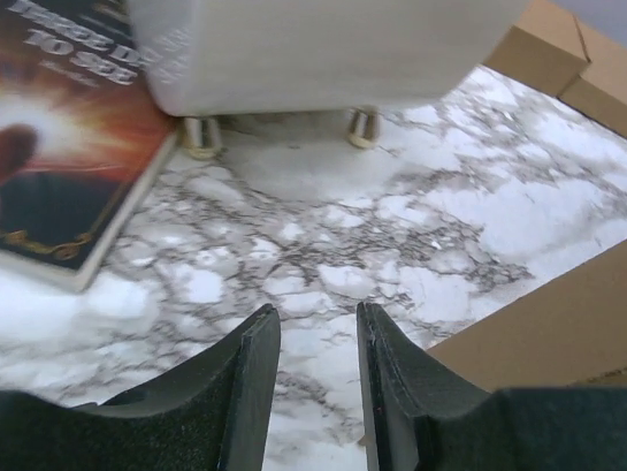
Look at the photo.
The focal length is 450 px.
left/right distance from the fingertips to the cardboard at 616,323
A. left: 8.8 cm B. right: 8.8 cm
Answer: B. right: 8.8 cm
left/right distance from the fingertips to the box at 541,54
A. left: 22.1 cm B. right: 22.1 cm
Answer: B. right: 22.1 cm
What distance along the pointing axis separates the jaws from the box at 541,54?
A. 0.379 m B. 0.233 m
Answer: A. 0.379 m
